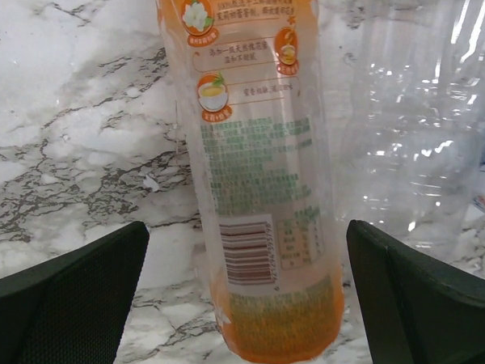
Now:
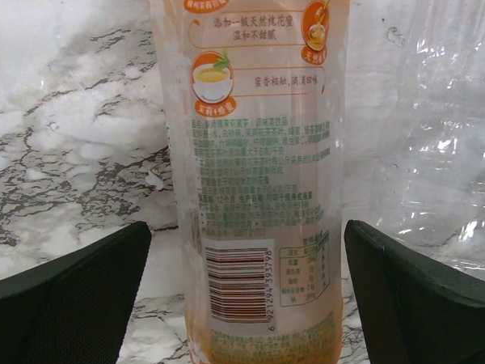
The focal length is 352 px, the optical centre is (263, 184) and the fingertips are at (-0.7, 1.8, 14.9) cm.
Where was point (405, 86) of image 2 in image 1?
[359, 100]
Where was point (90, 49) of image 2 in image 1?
[97, 74]
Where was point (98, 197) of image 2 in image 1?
[102, 198]
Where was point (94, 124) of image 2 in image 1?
[100, 135]
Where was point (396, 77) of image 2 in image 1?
[352, 93]
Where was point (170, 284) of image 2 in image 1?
[165, 275]
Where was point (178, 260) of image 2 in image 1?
[172, 253]
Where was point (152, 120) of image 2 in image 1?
[149, 131]
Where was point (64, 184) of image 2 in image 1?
[73, 187]
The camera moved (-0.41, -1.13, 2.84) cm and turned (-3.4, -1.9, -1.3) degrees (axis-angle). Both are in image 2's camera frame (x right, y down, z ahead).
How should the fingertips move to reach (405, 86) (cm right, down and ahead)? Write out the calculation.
Same point in image 1: (359, 100)
Lens distortion: small
Without the rotation = (359, 100) rotated by (3.4, 1.9, 1.3) degrees = (376, 79)
Shift in x = 376 - 405 = -29 px
Pixels from centre = 376 - 263 = 113 px
Depth = (focal length · move right - pixels from centre · move ahead) / shift = (352 · (-0.41) - 113 · 2.84) / (-29) = (-144.32 - 320.92) / (-29) = -465.24 / (-29) = 16.0 cm
Right of the camera = (x - centre x) · depth / focal length = (405 - 263) · 16.0 / 352 = 6.5 cm
Down from the camera = (y - centre y) · depth / focal length = (86 - 184) · 16.0 / 352 = -4.5 cm
From the fingertips = (right, down, depth) - fingertips = (6.5, -4.5, 16.0) - (-0.7, 1.8, 14.9) = (7.2, -6.3, 1.1) cm
Would closing now pinch that exact spot? no
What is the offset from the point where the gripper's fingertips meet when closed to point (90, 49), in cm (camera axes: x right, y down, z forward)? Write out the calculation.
Same point in image 1: (97, 74)
Lens distortion: small
Without the rotation = (97, 74) rotated by (3.4, 1.9, 1.3) degrees = (111, 49)
Shift in x = 111 - 90 = 21 px
Pixels from centre = 111 - 263 = -152 px
Depth = (focal length · move right - pixels from centre · move ahead) / shift = (352 · (-0.41) - (-152) · 2.84) / 21 = (-144.32 - (-431.68)) / 21 = 287.36 / 21 = 13.7 cm
Right of the camera = (x - centre x) · depth / focal length = (90 - 263) · 13.7 / 352 = -6.7 cm
Down from the camera = (y - centre y) · depth / focal length = (49 - 184) · 13.7 / 352 = -5.3 cm
From the fingertips = (right, down, depth) - fingertips = (-6.7, -5.3, 13.7) - (-0.7, 1.8, 14.9) = (-6.0, -7.1, -1.2) cm
Would closing now pinch that exact spot? no
